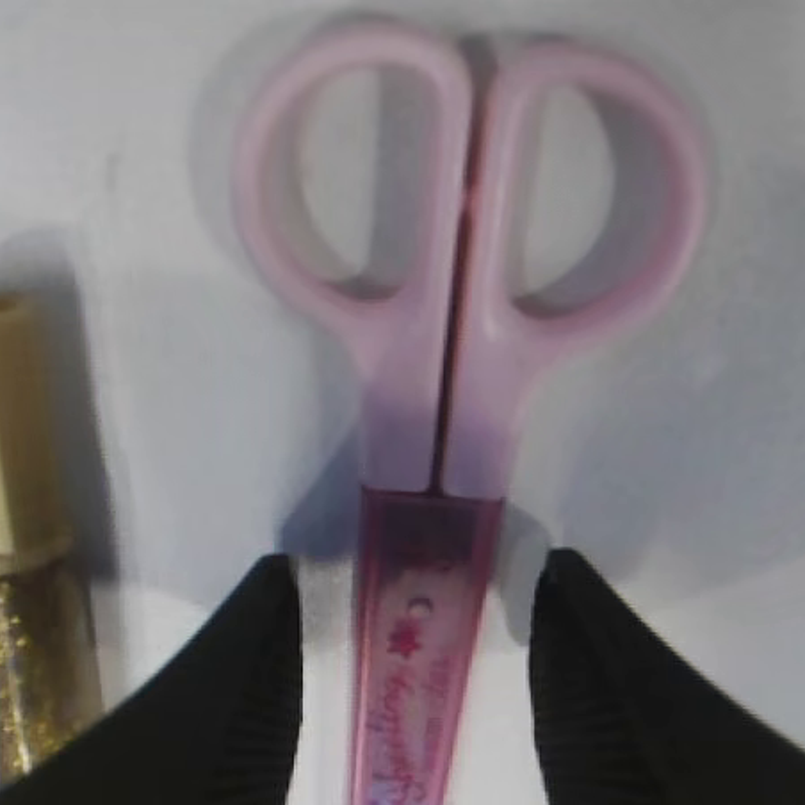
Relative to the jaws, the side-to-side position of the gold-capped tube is 4.8cm to the left.
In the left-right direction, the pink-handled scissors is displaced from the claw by 0.5cm to the right.
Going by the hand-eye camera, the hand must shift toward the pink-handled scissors up.
